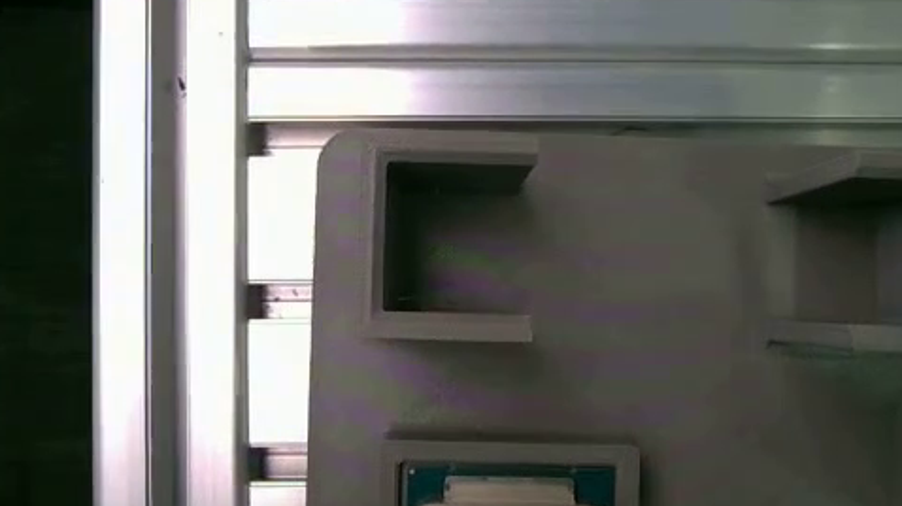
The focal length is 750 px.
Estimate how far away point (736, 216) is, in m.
0.179
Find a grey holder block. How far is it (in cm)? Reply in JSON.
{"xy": [897, 250], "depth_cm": 17.1}
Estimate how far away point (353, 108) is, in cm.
18.5
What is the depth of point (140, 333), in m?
0.182
